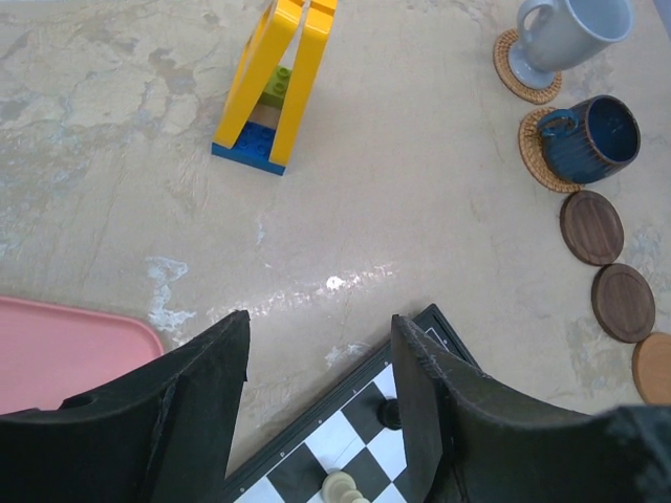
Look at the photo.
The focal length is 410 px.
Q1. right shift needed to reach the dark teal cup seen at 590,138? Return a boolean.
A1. True

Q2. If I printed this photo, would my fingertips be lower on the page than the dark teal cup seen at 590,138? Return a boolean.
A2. True

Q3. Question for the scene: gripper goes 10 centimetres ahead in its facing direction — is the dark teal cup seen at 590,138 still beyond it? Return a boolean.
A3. True

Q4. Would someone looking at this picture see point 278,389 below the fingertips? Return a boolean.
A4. True

